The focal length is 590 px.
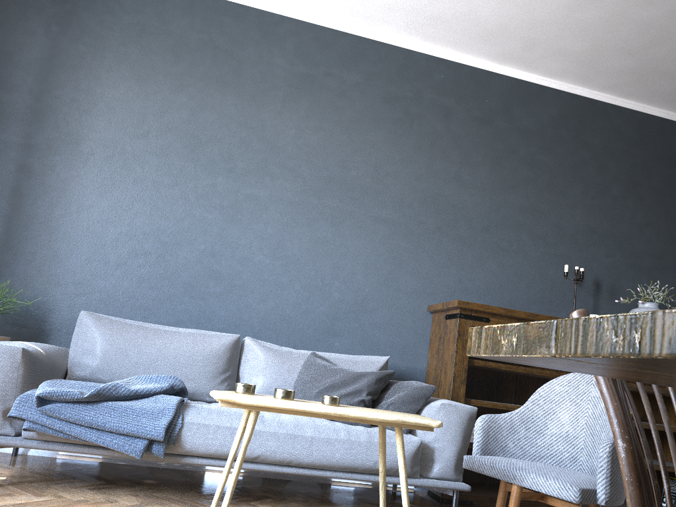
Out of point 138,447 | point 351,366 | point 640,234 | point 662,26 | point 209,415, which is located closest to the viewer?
point 138,447

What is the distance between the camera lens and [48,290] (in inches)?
131

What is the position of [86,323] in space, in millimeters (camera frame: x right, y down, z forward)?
(-1305, 317, 3041)

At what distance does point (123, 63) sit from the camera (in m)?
3.62

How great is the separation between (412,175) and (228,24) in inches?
61.4

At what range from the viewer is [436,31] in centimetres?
396

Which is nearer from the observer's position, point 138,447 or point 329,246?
point 138,447

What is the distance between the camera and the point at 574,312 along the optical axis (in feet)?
3.03

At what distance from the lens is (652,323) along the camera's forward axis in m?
0.37

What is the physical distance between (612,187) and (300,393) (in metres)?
2.89

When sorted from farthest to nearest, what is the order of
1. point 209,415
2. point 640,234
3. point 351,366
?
point 640,234 > point 351,366 > point 209,415

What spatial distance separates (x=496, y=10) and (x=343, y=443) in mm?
2773

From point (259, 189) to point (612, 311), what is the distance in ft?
8.67

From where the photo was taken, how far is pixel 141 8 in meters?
3.70

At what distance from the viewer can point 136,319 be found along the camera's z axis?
11.2 feet

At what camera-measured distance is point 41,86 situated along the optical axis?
11.4 ft

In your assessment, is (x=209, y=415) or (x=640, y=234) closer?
(x=209, y=415)

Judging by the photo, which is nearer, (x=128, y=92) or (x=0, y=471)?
(x=0, y=471)

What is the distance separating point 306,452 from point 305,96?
233 cm

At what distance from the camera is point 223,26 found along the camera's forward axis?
150 inches

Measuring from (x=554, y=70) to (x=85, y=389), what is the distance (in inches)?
146

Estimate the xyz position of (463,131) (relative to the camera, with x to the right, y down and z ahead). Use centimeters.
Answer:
(88, -92, 413)

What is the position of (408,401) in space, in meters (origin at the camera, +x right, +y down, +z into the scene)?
(0.36, 0.70, 2.95)
